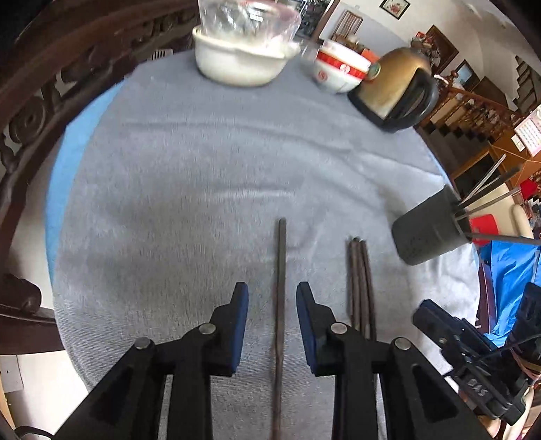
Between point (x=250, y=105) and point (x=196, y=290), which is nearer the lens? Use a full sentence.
Between point (x=196, y=290) and point (x=250, y=105), the one that comes first in depth is point (x=196, y=290).

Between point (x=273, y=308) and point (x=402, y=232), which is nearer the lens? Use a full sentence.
Between point (x=402, y=232) and point (x=273, y=308), the one that comes first in depth is point (x=273, y=308).

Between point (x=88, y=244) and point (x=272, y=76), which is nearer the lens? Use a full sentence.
Between point (x=272, y=76) and point (x=88, y=244), the one that comes first in depth is point (x=88, y=244).

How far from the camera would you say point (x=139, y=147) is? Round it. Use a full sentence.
The distance between the lens and point (x=139, y=147) is 20 centimeters.

